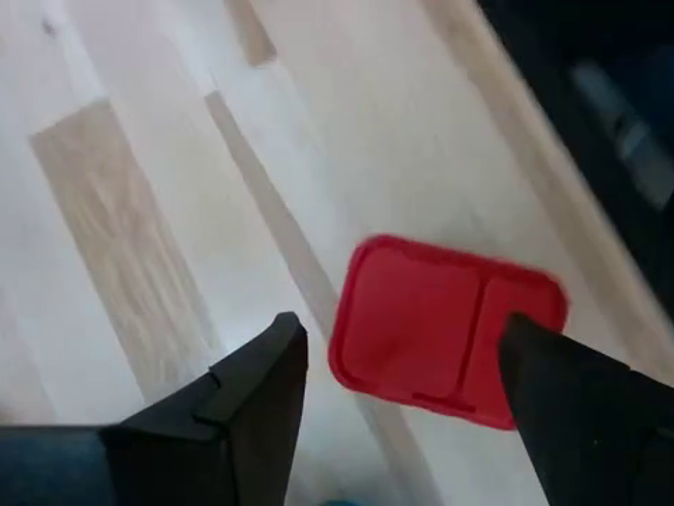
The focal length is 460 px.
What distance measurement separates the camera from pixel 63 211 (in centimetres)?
23.9

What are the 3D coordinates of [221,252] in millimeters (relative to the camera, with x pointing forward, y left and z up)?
(229, 57, 0)

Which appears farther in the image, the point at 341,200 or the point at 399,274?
the point at 341,200

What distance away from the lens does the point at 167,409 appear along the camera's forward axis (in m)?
0.063

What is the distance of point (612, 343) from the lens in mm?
206

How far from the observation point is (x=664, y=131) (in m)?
0.213

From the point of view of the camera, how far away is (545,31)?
0.732 ft

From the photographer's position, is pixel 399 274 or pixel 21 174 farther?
pixel 21 174

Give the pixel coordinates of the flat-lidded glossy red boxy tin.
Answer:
(447, 328)

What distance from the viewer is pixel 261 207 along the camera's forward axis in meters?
0.229

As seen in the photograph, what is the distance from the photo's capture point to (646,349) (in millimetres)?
204

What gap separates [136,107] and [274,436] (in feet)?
0.711

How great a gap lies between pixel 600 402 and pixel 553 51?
21.1cm

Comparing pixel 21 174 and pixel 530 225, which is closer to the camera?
pixel 530 225

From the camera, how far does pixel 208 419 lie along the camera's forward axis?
0.060 meters

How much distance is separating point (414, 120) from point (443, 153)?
2.2 cm

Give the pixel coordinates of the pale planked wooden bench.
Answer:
(117, 167)

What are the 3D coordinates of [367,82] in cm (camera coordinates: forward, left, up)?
(23.1, -1.6, 8.6)

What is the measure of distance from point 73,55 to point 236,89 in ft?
0.301
